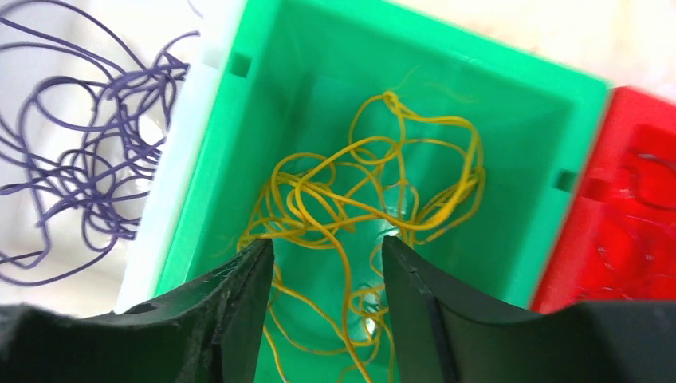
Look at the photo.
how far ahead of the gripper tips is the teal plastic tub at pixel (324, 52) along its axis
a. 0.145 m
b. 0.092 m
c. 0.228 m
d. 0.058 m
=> d
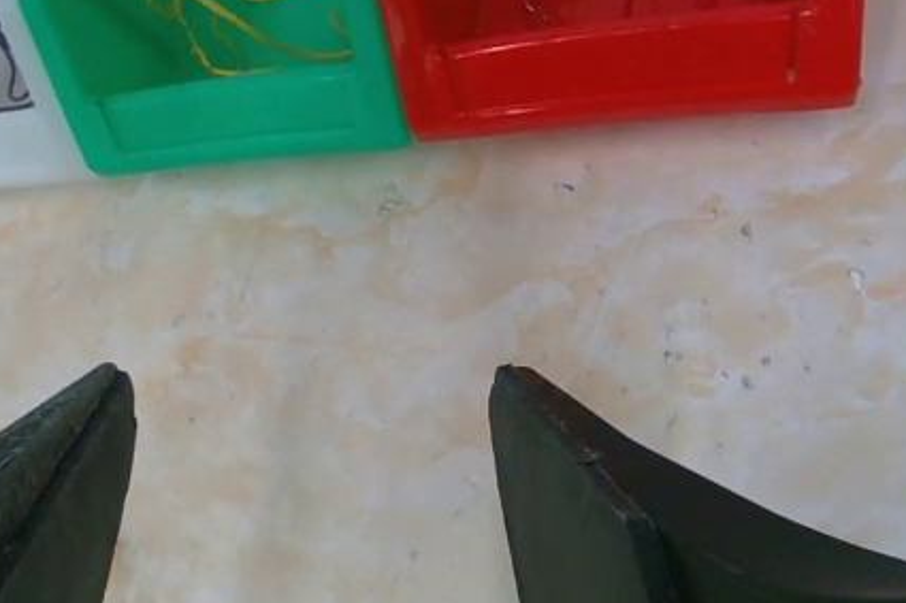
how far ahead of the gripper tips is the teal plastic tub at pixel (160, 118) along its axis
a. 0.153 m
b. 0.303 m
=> a
